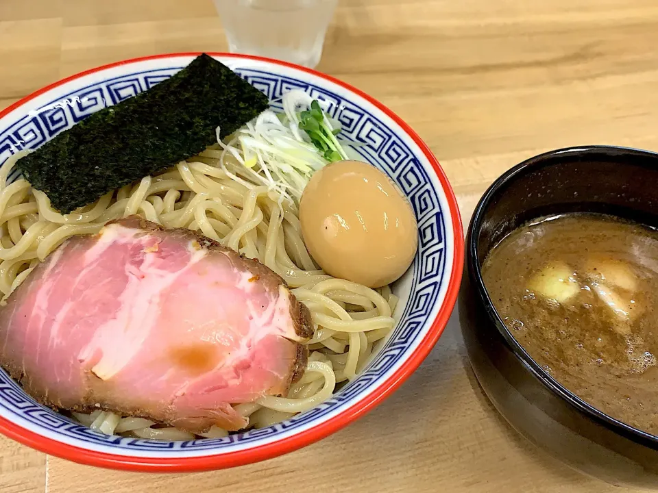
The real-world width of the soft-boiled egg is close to 4 cm.
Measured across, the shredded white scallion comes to 5 cm.
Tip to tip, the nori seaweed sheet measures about 10 cm.
